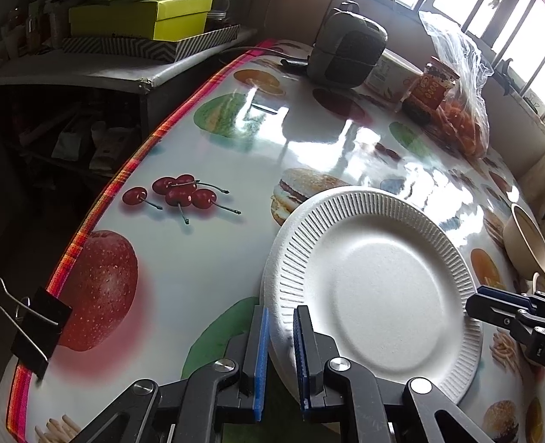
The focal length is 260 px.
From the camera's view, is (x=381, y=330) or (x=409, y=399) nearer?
(x=409, y=399)

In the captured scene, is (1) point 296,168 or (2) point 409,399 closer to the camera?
(2) point 409,399

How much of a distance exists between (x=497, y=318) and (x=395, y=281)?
8.7 centimetres

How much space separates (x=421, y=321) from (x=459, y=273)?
0.061 metres

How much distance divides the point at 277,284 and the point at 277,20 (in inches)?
28.56

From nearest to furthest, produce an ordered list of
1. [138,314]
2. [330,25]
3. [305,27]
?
[138,314] → [330,25] → [305,27]

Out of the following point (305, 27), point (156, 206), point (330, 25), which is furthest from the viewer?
point (305, 27)

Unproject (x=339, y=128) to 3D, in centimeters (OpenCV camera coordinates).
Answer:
(8.1, -11.5, 30.2)

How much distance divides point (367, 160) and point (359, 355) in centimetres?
21.4

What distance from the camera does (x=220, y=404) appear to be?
0.062 m

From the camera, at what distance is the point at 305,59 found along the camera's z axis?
424 millimetres

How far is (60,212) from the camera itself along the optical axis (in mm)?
729

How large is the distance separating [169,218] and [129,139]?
44.6 centimetres

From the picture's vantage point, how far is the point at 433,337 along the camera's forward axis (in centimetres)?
14.7

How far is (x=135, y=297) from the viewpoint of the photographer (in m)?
0.133

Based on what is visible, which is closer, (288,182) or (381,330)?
(381,330)

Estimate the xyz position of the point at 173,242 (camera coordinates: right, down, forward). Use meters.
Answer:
(-0.063, 0.013, 0.160)

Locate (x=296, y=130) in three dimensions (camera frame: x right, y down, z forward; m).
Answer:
(0.026, -0.097, 0.271)

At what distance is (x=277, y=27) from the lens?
58.0cm

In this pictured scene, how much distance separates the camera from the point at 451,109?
42.0 cm

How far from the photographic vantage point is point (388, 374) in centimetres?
12.7

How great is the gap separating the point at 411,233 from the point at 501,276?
19.5 centimetres

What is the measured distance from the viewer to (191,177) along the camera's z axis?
7.71 inches
